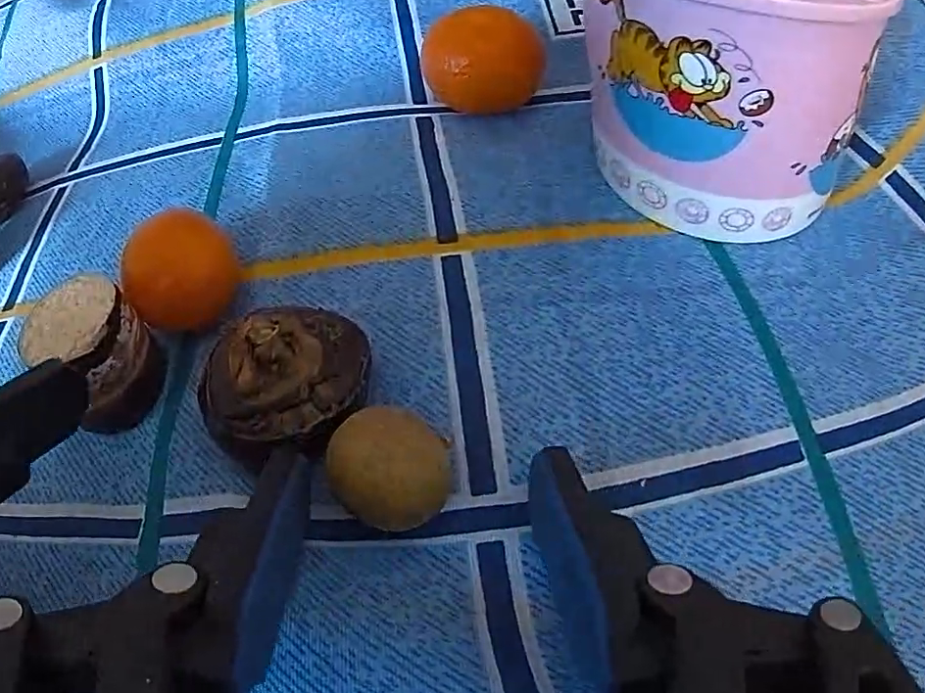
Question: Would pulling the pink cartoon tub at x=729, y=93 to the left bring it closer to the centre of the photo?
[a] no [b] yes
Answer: b

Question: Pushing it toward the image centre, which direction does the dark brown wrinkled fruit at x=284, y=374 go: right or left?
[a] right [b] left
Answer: a

